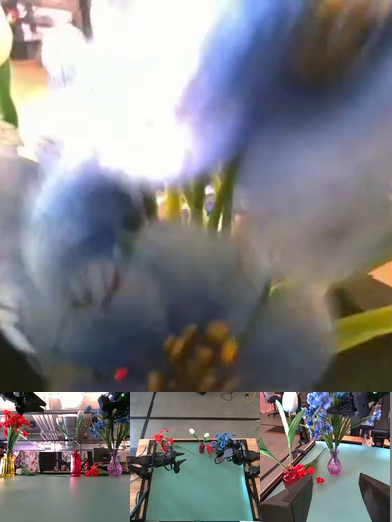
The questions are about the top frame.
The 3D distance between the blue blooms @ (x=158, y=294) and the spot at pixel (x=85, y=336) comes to 1.4 cm.
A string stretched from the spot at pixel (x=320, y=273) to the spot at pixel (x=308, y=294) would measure 0.5 cm.
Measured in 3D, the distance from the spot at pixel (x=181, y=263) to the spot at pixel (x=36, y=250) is 2.6 cm.
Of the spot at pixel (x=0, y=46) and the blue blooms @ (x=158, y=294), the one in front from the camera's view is the blue blooms @ (x=158, y=294).
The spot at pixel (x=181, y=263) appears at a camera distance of 6.3 cm.
